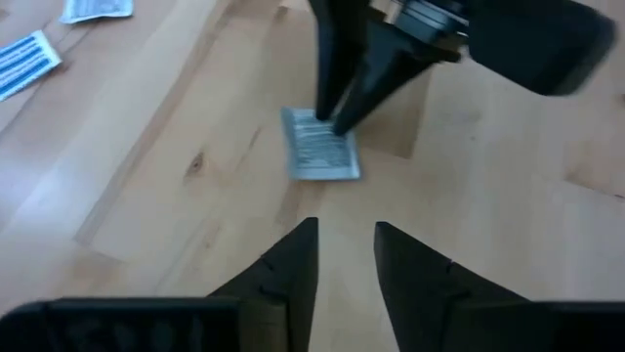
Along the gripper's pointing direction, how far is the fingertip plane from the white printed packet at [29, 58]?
0.163 m

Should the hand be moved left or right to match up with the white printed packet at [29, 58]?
Left

